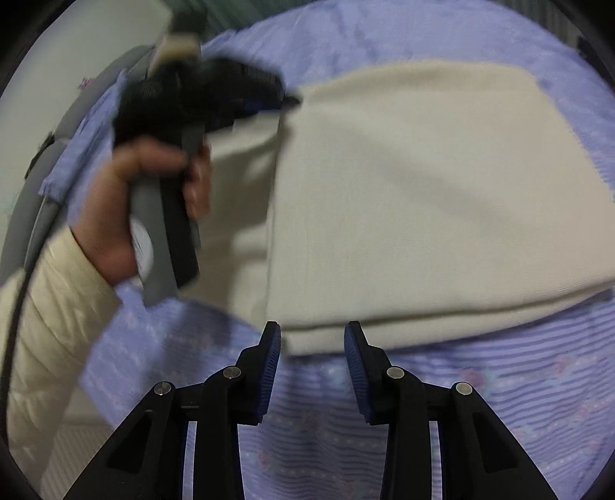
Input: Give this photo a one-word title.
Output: Laundry
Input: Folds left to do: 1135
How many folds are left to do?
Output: There are 1135 folds left to do.
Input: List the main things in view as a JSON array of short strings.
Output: ["folded cream cloth", "purple patterned bedding", "hand with a cream sleeve", "black and grey handheld device", "black gripper jaws"]
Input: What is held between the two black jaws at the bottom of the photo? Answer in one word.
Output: Nothing
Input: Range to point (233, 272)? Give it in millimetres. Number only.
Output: 182
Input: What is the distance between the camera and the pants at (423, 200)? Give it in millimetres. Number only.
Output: 129
